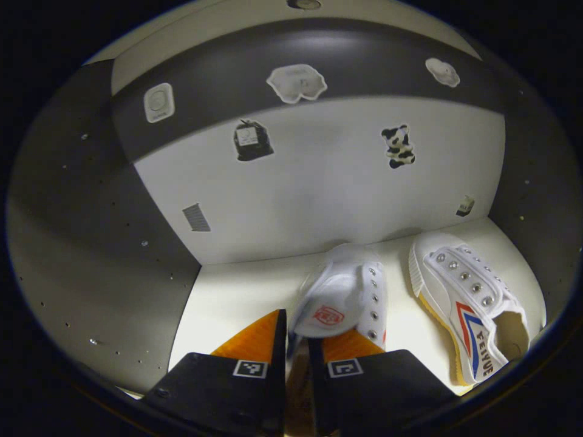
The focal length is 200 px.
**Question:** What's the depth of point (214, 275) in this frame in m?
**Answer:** 0.260 m

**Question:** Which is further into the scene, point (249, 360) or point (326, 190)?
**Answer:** Point (326, 190)

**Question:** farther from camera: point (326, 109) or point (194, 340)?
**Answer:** Point (194, 340)

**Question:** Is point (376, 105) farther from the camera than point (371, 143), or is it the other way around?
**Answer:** Point (371, 143)

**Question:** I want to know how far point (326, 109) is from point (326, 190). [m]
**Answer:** 0.090 m

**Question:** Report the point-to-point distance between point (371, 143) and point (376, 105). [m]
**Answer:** 0.042 m

